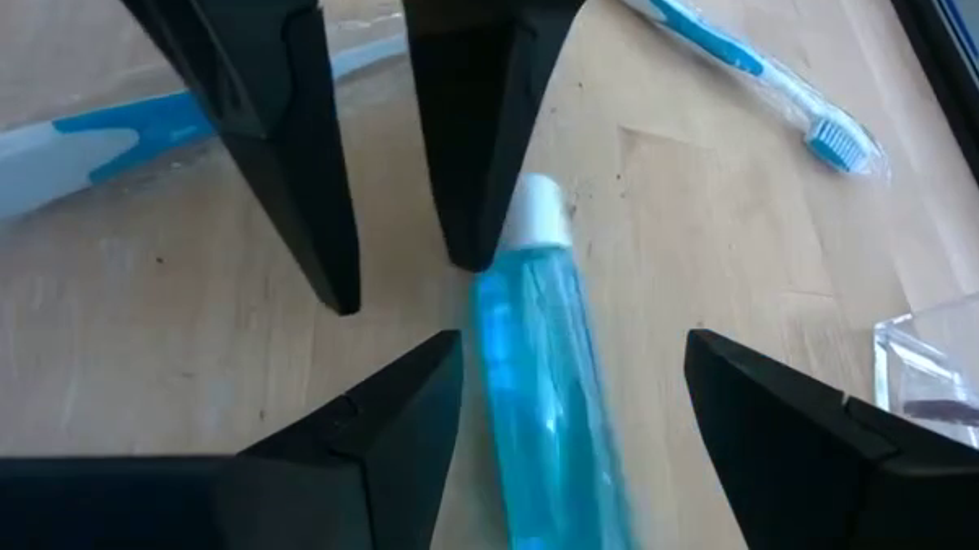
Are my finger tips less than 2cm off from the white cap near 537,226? No
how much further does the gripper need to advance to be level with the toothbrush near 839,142 About 0.140m
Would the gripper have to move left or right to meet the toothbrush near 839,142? Right
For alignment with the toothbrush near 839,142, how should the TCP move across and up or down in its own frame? Right: 0.130m and up: 0.023m
